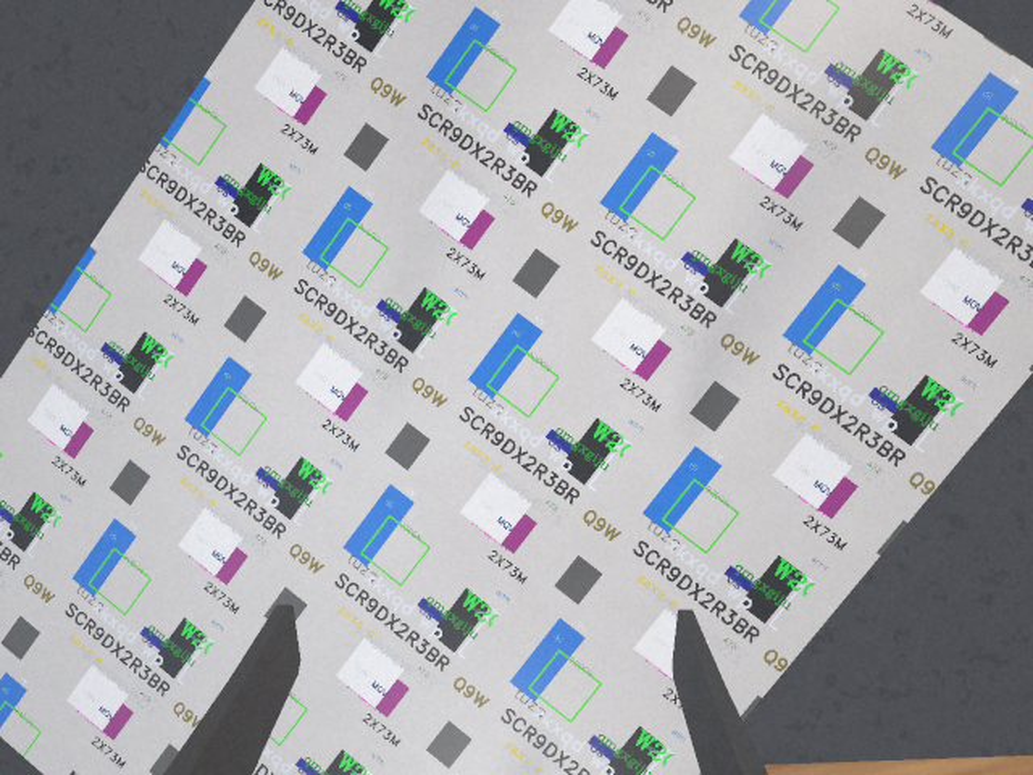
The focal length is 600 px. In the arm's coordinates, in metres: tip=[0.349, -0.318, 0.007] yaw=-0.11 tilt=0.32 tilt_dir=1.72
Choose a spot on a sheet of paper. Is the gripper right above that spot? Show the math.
Sheet of paper: pixel (507, 373)
Where the gripper would land: (510, 563)
Error right in the picture ~ -0.001 m
Error up in the picture ~ 0.048 m
Picture right, in the arm's axes = (cos(yaw), sin(yaw)) = (cos(-0.11), sin(-0.11)) = (0.994, -0.110)
Picture up, in the arm's axes = (-sin(yaw), cos(yaw)) = (0.110, 0.994)
Move = error right * picture right + error up * picture up = -0.001 * (0.994, -0.110) + 0.048 * (0.110, 0.994) = (0.004, 0.048) m
Goal = tip + move = (0.349, -0.318) + (0.004, 0.048) = (0.353, -0.270) m
Distance to move = sqrt(0.004**2 + 0.048**2) = 0.048 m
Lined up (within 0.02 m)? 0.048 >= 0.02, so no
